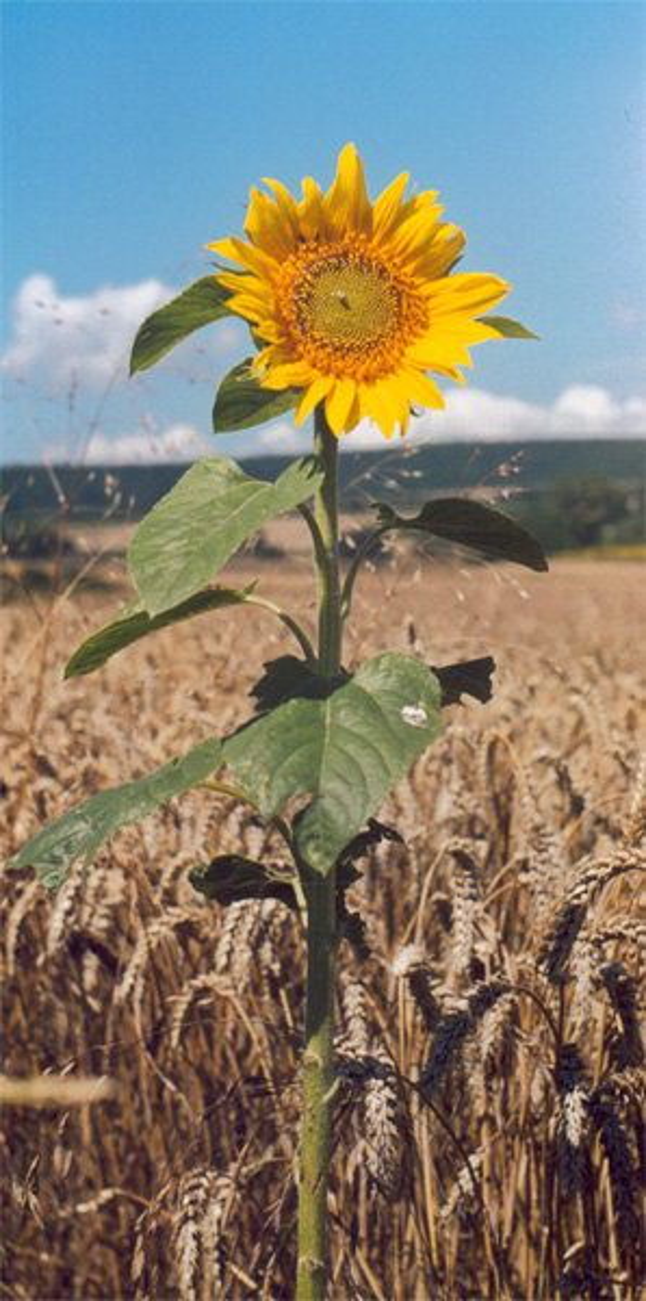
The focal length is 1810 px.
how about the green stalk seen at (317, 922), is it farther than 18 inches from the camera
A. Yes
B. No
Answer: A
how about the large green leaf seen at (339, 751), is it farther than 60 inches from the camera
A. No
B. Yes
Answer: A
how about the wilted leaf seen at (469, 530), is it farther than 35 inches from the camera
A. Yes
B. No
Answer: A
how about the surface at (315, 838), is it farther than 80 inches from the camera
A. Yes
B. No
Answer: B
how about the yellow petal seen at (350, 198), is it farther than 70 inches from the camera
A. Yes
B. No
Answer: B
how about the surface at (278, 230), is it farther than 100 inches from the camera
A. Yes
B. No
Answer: B
